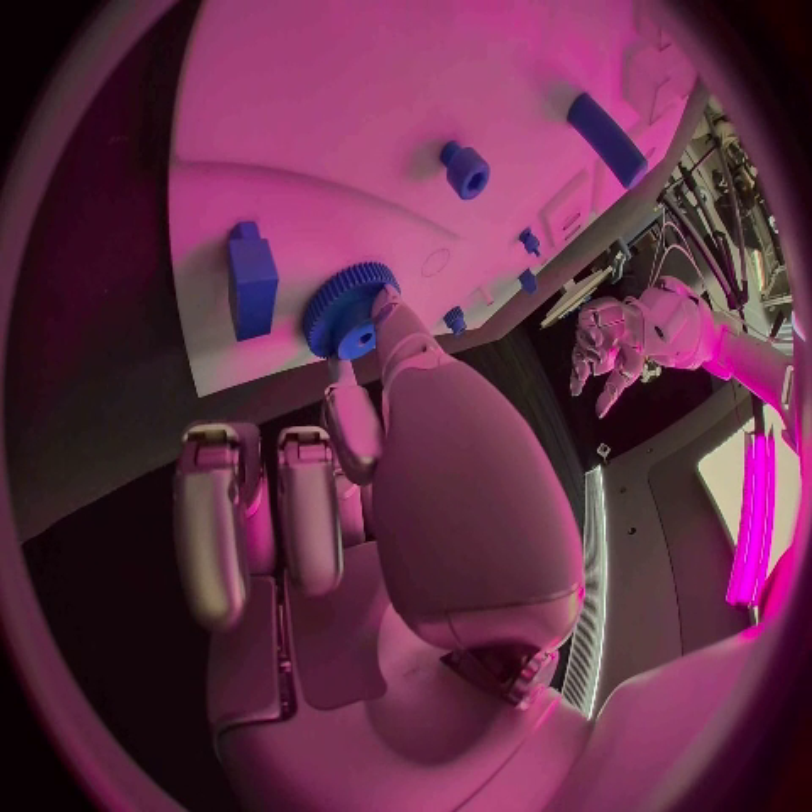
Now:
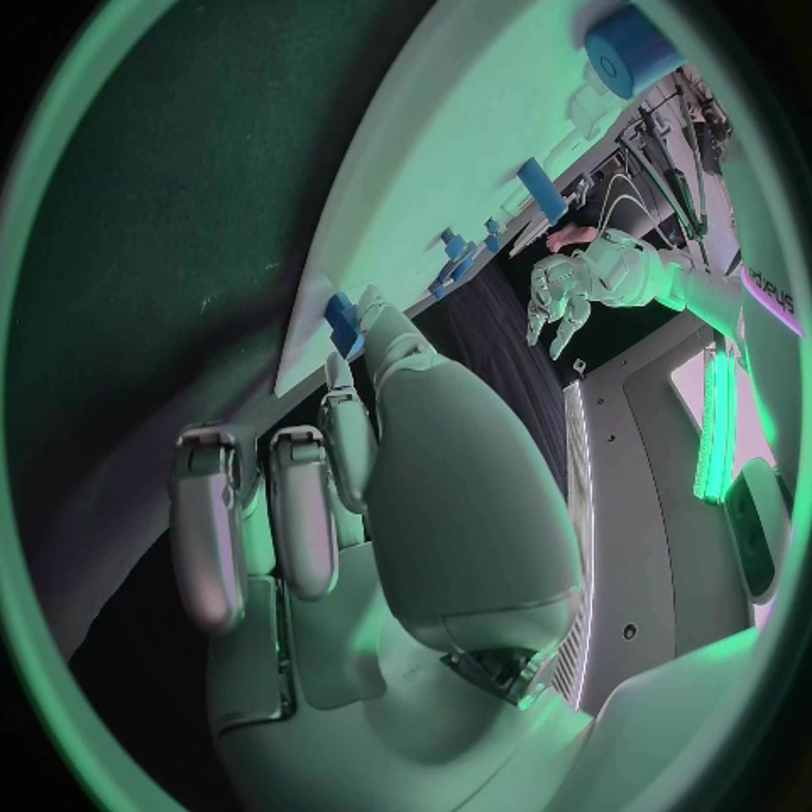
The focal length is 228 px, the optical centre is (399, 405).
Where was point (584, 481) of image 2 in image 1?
[599, 577]
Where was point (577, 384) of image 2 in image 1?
[599, 470]
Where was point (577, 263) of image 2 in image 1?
[630, 309]
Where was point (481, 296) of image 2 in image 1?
[507, 362]
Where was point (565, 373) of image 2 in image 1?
[588, 456]
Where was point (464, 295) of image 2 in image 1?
[489, 355]
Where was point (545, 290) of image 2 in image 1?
[596, 329]
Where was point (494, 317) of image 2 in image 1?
[521, 387]
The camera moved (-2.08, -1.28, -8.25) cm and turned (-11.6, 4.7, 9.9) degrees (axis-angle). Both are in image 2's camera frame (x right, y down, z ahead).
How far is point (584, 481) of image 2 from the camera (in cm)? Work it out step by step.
Match in image 1: (599, 577)
Lens distortion: too large to triangulate
Depth ~ 154.5 cm
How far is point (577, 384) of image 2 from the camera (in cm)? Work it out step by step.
Match in image 1: (599, 470)
Lens distortion: too large to triangulate
Depth ~ 244.2 cm
